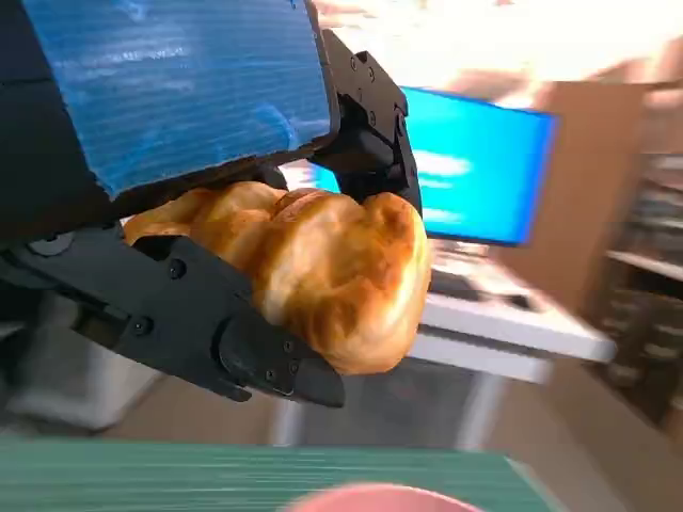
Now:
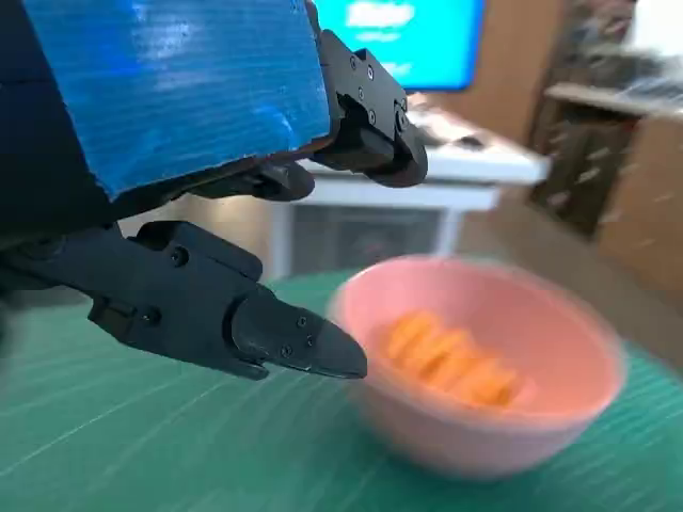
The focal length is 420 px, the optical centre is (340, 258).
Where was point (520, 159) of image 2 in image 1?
[573, 330]
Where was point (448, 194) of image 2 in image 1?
[488, 357]
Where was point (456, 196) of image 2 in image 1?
[496, 361]
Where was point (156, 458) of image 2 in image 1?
out of view
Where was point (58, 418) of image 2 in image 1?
out of view
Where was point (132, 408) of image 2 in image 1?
out of view
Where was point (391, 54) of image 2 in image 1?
[438, 202]
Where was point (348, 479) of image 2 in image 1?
out of view
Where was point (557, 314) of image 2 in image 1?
out of view
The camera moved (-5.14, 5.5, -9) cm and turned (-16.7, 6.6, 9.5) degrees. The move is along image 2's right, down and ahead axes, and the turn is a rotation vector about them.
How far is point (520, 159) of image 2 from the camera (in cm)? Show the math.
In image 1: (573, 330)
Lens distortion: small
With the camera's turn undone = (573, 330) rotated by (16.7, -6.6, -9.5) degrees = (513, 173)
Parallax in y = 173 - 159 = 14 px
Pixels from centre = 173 - 258 = -85 px
Depth = (focal length * move down - pixels from centre * move ahead) / parallax = (420 * 5.5 - (-85) * (-9)) / 14 = (2310 - 765) / 14 = 1545 / 14 = 110.4 cm
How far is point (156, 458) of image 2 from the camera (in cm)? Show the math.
In image 1: out of view, so can't triangulate
Estimated depth ≈ 29.3 cm
